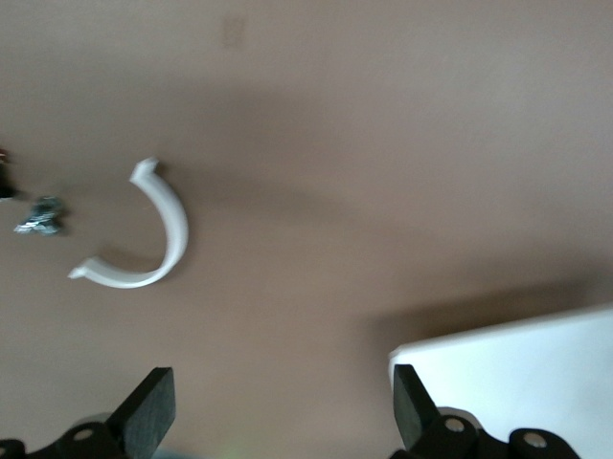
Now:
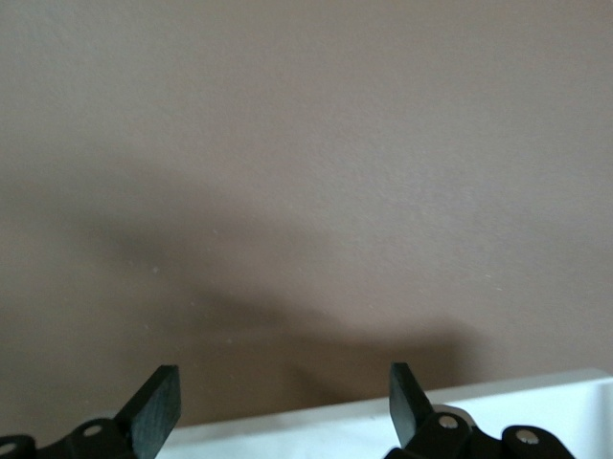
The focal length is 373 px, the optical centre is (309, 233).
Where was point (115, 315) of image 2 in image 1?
[371, 299]
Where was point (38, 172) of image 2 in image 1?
[325, 241]
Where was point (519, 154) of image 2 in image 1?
[595, 186]
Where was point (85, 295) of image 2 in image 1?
[356, 292]
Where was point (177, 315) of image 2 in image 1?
[402, 295]
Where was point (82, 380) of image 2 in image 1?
[359, 329]
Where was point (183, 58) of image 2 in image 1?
[391, 173]
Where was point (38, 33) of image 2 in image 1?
[316, 176]
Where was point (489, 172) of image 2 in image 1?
[575, 199]
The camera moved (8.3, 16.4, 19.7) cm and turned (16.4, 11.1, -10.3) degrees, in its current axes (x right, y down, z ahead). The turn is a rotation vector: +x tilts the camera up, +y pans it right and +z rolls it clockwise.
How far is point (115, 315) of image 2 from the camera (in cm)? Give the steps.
Match in image 1: (371, 299)
Lens distortion: small
Corrected for the turn = (371, 299) rotated by (-16.4, -11.1, 10.3) degrees = (276, 421)
Disparity in x = 276 - 115 = 161 px
Pixels from centre = 276 - 309 = -33 px
Depth = (focal length * move right - pixels from centre * move ahead) / disparity = (373 * 8.3 - (-33) * 19.7) / 161 = (3095.9 - (-650.1)) / 161 = 3746 / 161 = 23.3 cm
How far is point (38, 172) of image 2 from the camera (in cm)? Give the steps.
Match in image 1: (325, 241)
Lens distortion: small
Corrected for the turn = (325, 241) rotated by (-16.4, -11.1, 10.3) degrees = (239, 348)
Disparity in x = 239 - 38 = 201 px
Pixels from centre = 239 - 309 = -70 px
Depth = (focal length * move right - pixels from centre * move ahead) / disparity = (373 * 8.3 - (-70) * 19.7) / 201 = (3095.9 - (-1379)) / 201 = 4474.9 / 201 = 22.3 cm
